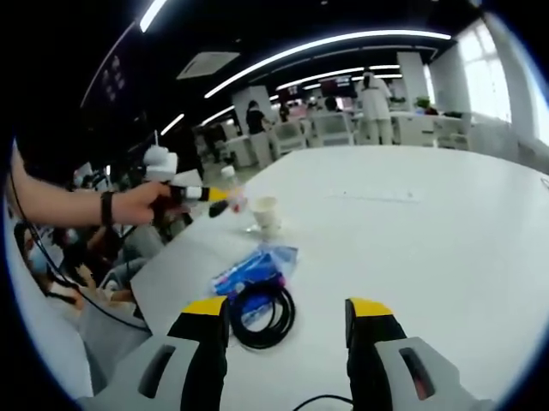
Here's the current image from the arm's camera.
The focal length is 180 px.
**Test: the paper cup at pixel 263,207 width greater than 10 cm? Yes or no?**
no

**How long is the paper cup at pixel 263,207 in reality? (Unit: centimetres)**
9.7 cm

